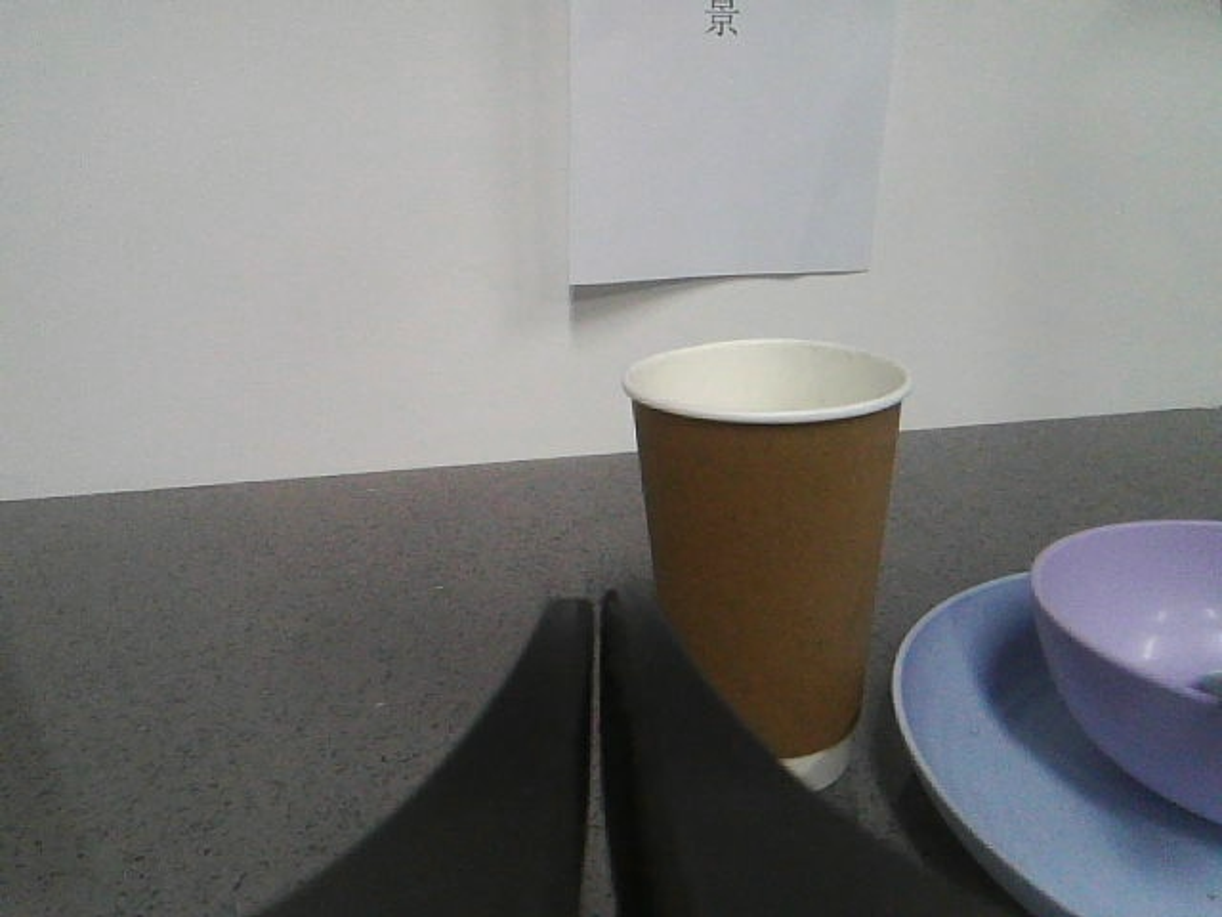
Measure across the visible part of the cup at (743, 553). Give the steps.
Physical size ~ 6.9 cm
Opposite edges: (649, 539), (877, 574)
Size in the image = sqrt((877 - 649)**2 + (574 - 539)**2) = 231 px
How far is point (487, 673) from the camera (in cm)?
37.1
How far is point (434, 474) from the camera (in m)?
0.61
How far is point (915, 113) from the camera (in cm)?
59.8
